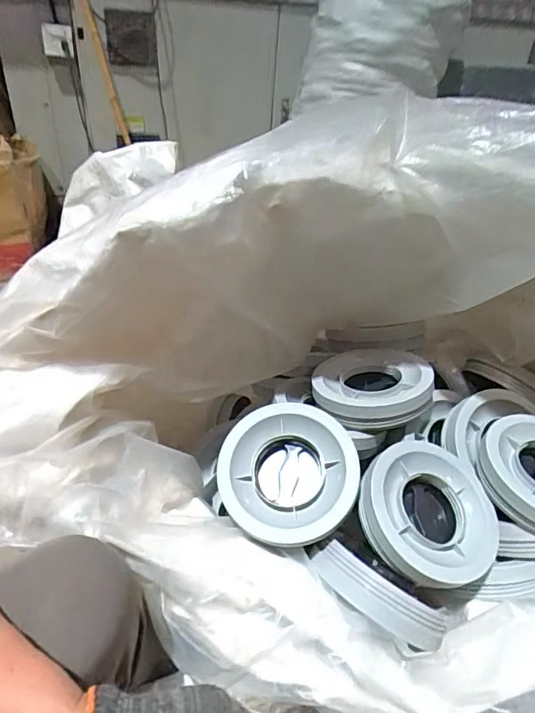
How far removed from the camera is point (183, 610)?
1.424ft

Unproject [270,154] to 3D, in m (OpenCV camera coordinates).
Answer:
(0.003, -0.153, 0.369)

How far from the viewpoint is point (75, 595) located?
313 millimetres

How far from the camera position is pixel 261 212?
0.408m

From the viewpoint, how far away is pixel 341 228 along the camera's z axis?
440mm

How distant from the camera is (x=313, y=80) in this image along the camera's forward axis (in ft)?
4.365

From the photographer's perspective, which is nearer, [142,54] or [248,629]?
[248,629]

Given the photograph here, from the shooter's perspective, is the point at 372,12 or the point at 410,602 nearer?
the point at 410,602

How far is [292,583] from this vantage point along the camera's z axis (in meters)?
0.438

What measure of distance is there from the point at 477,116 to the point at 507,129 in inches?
0.98

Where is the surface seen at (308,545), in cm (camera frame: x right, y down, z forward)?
(3.8, 17.6, 45.5)

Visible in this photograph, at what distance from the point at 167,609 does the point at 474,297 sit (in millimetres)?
403

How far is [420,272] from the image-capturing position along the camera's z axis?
491mm

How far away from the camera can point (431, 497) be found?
48.8 cm

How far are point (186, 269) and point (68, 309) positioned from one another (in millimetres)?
104

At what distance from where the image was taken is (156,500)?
0.496 meters

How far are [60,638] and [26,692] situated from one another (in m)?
0.067

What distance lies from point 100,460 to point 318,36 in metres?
1.180

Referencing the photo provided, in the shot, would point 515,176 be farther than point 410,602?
No

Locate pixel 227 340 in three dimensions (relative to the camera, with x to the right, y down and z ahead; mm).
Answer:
(-41, -17, 509)

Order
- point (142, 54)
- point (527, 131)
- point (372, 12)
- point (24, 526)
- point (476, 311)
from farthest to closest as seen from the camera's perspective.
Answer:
point (142, 54) → point (372, 12) → point (476, 311) → point (24, 526) → point (527, 131)

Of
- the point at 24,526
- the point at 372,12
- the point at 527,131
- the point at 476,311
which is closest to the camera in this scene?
the point at 527,131

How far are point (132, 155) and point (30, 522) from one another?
4.066 feet
